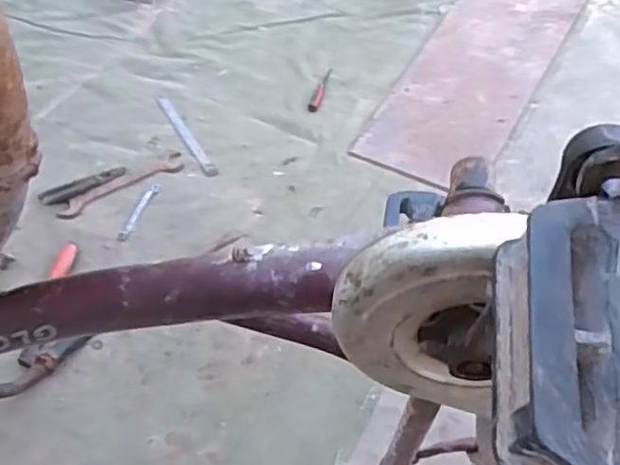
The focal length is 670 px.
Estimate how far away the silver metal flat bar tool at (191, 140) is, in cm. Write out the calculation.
Edge pixels: (158, 97), (213, 176)
True size parallel to the image plane ≈ 19.1 cm
Size in pixels = √((213 - 158)² + (176 - 97)²) = 96 px
Depth = focal length × true size / size in pixels = 670 × 19.1 / 96 = 133.3 cm
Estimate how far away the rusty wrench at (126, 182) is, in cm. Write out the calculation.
Edge pixels: (56, 215), (183, 158)
True size parallel to the image plane ≈ 26.0 cm
Size in pixels = √((183 - 56)² + (215 - 158)²) = 139 px
Depth = focal length × true size / size in pixels = 670 × 26.0 / 139 = 125.3 cm
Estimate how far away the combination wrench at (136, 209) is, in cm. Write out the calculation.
Edge pixels: (156, 183), (120, 240)
True size parallel to the image plane ≈ 12.5 cm
Size in pixels = √((156 - 120)² + (240 - 183)²) = 67 px
Depth = focal length × true size / size in pixels = 670 × 12.5 / 67 = 125.0 cm
